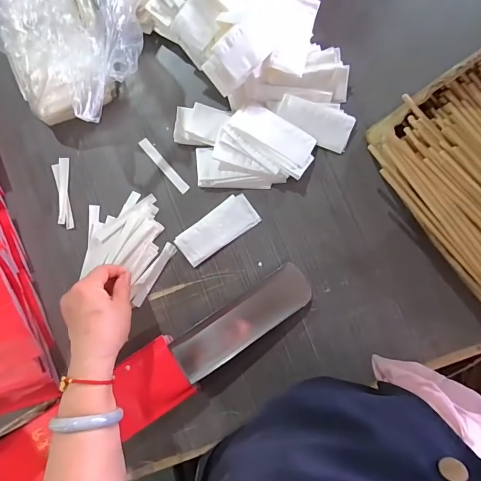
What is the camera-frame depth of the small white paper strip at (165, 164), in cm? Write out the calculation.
Edges: (141, 140), (186, 192)
Real size parallel to the image plane: about 9.1 cm
Apparent size = sqrt((186 - 141)^2 + (192 - 140)^2) = 69 px
Focal length: about 360 px
Distance = focal length * real size / apparent size = 360 * 9.1 / 69 = 47.5 cm
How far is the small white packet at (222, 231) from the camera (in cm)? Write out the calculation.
Edges: (183, 255), (251, 205)
Real size parallel to the image plane: about 10.9 cm
Apparent size = sqrt((251 - 183)^2 + (255 - 205)^2) = 84 px
Distance = focal length * real size / apparent size = 360 * 10.9 / 84 = 46.7 cm
